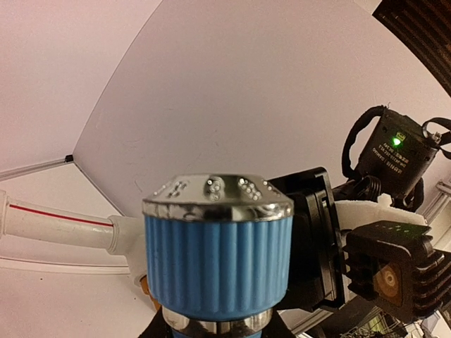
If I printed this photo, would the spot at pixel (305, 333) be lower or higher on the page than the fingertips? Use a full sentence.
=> The spot at pixel (305, 333) is lower in the photo.
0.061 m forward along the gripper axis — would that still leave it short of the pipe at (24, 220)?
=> no
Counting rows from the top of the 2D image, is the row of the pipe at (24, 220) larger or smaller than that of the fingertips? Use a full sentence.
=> The row number is smaller for the pipe at (24, 220).
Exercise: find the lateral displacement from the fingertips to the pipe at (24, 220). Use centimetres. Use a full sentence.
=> Relative to the jaws, the side-to-side position of the pipe at (24, 220) is 13.0 cm to the left.
